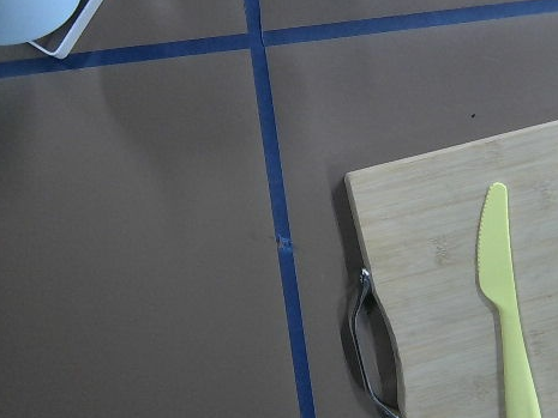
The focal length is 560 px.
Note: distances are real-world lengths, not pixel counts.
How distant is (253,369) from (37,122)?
211 mm

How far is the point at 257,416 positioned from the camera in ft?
1.23

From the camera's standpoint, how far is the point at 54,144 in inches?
14.26

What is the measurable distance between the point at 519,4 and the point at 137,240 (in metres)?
0.30

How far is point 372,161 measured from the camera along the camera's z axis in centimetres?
36.5

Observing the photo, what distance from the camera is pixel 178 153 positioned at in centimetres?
36.3

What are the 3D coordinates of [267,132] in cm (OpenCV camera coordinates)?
(-0.8, -5.0, 36.3)

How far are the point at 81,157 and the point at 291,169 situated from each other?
13.4 cm

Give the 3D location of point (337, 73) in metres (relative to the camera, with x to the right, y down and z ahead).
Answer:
(0.038, -0.089, 0.361)

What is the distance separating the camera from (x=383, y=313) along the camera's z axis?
363 millimetres

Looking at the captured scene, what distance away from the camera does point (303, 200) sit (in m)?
0.37

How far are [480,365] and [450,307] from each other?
44mm

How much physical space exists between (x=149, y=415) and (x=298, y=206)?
0.17m

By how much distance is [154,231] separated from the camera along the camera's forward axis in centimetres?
36.7

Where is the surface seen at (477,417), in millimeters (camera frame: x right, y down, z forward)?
(130, 137, 365)

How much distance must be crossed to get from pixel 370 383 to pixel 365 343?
0.03 m

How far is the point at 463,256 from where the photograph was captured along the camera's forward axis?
1.170ft

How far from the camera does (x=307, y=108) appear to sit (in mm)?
362
